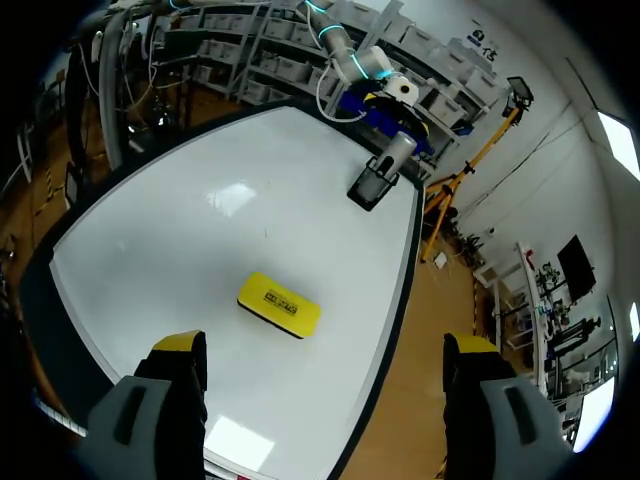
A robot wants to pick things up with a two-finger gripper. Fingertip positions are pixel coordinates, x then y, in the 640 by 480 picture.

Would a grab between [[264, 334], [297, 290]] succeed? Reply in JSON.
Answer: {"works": true}

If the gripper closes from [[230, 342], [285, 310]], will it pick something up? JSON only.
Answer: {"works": false, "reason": "finger_hits_object"}

